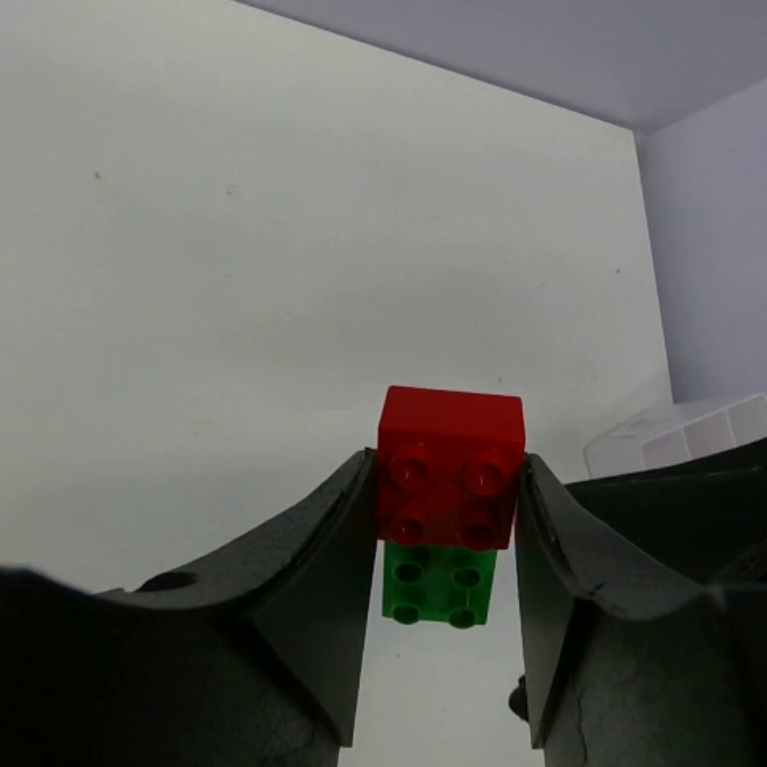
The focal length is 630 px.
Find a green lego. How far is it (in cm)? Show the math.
Pixel: (440, 587)
Endpoints: (384, 581), (491, 590)
Size in the image = sqrt((491 - 384)**2 + (590 - 581)**2) = 107 px
True size ~ 2.9 cm
Distance = focal length * true size / size in the image = 630 * 2.9 / 107 = 17.1 cm
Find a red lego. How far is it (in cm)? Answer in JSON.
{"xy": [451, 472], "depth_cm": 13.7}
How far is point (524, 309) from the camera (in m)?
0.615
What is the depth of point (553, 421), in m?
0.623
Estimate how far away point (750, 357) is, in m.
0.737
